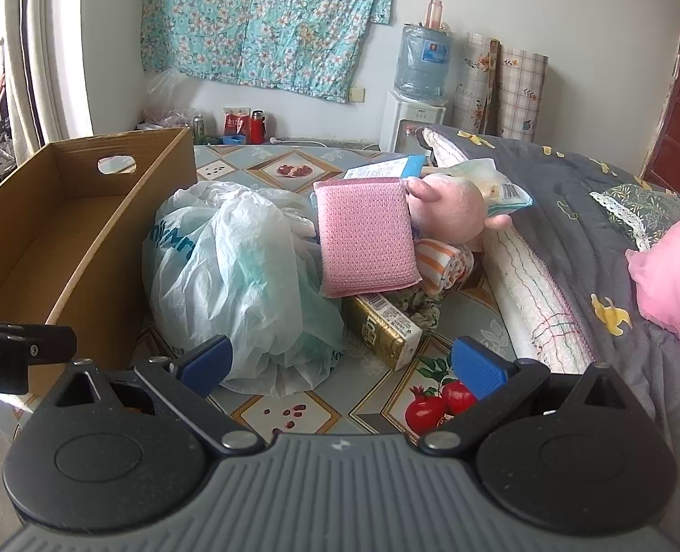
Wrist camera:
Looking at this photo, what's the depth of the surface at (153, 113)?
1.697 metres.
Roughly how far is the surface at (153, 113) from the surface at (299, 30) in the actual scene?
0.989 metres.
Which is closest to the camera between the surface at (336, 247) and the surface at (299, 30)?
The surface at (336, 247).
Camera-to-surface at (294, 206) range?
0.386 metres.
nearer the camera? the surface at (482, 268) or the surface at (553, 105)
The surface at (482, 268).
